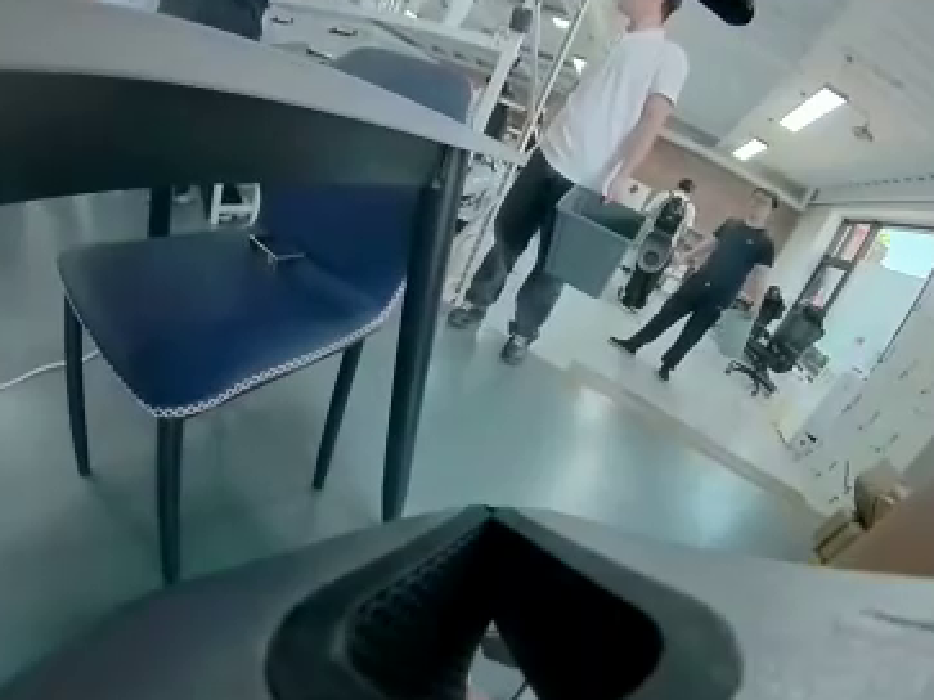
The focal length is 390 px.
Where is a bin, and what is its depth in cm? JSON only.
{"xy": [595, 230], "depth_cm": 112.2}
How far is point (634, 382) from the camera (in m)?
2.354
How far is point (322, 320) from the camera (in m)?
0.521
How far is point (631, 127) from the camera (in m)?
1.160
